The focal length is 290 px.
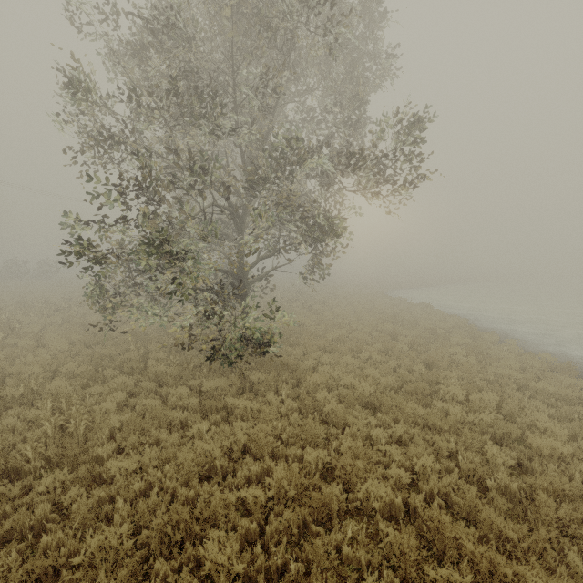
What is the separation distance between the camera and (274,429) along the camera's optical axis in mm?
6887

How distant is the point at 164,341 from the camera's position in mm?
12359

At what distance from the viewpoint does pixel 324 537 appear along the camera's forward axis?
432cm

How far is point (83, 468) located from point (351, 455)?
16.4ft

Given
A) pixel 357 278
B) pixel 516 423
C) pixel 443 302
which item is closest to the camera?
pixel 516 423

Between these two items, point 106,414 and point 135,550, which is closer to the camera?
point 135,550

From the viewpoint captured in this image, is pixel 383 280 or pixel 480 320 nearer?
pixel 480 320

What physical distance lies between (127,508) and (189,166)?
22.2 ft

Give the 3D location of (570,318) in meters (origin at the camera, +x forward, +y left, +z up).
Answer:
(24.47, -23.44, -2.26)

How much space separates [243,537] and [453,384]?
7.78 meters

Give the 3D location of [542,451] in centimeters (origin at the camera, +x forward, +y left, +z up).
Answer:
(604, -520, -331)

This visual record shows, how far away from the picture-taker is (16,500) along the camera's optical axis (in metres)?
4.66

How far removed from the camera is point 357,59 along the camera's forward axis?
10953 millimetres

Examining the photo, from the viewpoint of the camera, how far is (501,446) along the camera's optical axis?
6910mm

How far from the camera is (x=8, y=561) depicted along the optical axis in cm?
374

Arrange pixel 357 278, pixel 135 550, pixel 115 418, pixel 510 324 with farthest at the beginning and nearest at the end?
pixel 357 278 > pixel 510 324 > pixel 115 418 > pixel 135 550

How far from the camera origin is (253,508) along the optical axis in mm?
4781

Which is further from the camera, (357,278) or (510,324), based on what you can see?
(357,278)

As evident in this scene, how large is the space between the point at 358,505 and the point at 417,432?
2767mm

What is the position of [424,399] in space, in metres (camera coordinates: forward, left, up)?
(8.52, -3.87, -3.15)

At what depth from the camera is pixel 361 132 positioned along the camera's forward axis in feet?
42.2
